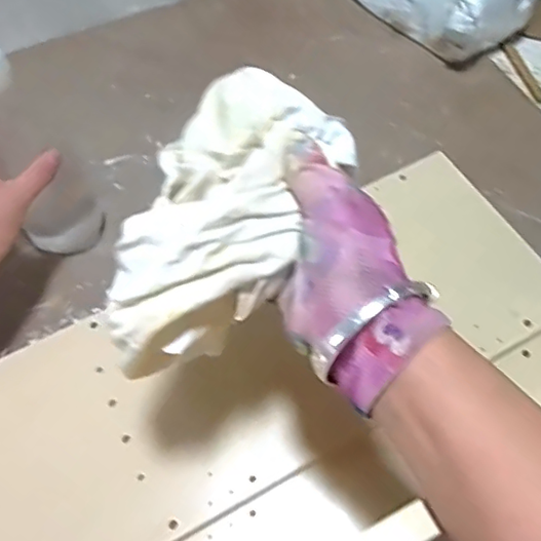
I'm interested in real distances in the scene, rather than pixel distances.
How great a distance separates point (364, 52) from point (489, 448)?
0.60 metres

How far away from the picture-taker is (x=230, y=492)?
0.45 metres

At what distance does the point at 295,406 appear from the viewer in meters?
0.48

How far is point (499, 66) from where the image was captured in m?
0.73

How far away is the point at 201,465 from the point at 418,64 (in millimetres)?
524

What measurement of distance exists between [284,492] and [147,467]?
0.11 m

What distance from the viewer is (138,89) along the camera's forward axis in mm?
712

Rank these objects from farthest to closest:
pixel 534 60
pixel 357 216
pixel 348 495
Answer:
1. pixel 534 60
2. pixel 348 495
3. pixel 357 216

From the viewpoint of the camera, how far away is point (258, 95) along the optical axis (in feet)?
1.08

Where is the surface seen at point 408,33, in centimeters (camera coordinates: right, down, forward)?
(17.0, -29.3, 72.5)

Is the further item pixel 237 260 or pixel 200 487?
pixel 200 487

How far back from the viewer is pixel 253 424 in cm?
46.9

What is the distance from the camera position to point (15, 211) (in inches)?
18.09

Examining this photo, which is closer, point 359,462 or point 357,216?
point 357,216

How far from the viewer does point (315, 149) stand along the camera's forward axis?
1.026ft

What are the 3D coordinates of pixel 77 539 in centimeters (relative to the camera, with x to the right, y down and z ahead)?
(-14.0, 19.4, 44.5)

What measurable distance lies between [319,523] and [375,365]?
24.4 cm

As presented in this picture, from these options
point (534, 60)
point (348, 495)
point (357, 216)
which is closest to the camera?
point (357, 216)

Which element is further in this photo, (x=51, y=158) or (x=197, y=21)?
(x=197, y=21)

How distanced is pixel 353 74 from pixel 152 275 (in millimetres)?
514

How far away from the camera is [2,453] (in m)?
0.47

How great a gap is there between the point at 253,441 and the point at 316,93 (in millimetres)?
420

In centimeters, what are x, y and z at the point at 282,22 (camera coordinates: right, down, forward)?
(1.6, -32.2, 76.0)
